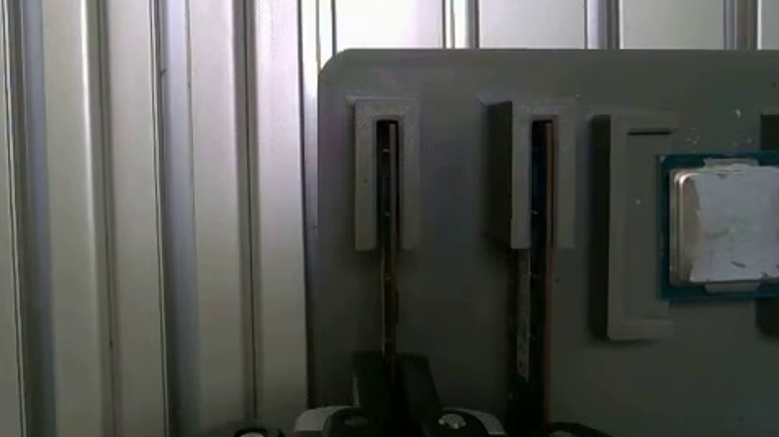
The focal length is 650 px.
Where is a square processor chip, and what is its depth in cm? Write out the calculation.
Position in the image: (727, 203)
Opposite edges: (730, 154), (730, 297)
Size in pixels = 297 - 154 = 143 px
Physical size ≈ 3.6 cm
Depth = focal length · physical size / size in pixels = 650 · 3.6 / 143 = 16.4 cm
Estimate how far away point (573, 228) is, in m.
0.17
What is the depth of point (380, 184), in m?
0.16
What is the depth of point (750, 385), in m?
0.17
